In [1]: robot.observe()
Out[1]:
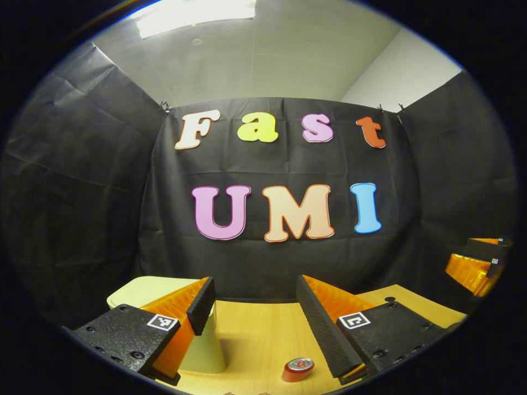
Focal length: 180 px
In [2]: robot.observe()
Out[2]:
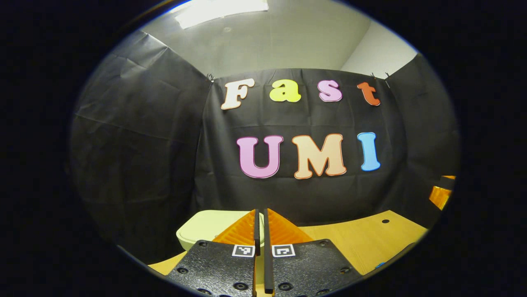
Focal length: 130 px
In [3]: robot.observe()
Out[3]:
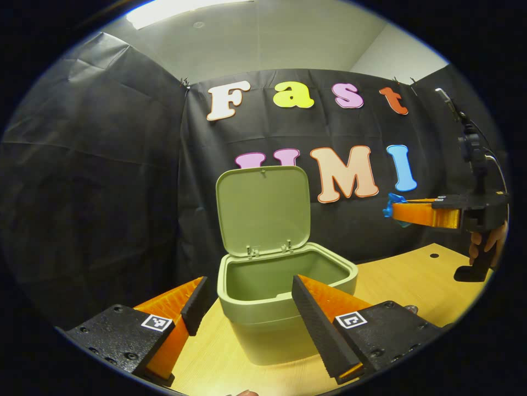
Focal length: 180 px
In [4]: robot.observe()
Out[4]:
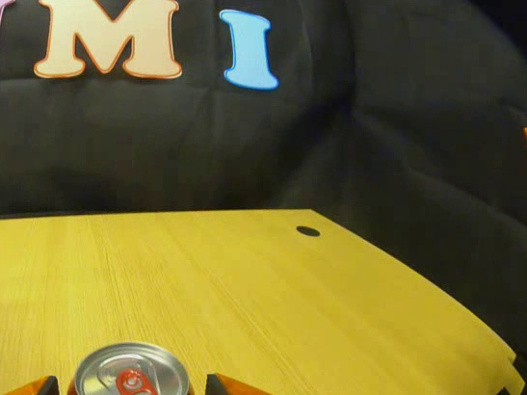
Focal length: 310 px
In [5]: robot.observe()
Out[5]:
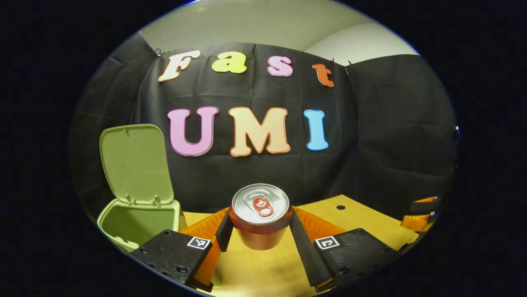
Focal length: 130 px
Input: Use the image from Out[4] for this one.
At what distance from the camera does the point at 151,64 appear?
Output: 613 millimeters
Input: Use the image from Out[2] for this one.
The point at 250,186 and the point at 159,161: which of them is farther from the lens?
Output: the point at 250,186
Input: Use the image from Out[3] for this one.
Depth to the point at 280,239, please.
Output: 359 millimeters
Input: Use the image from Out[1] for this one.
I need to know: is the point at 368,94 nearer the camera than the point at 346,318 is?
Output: no
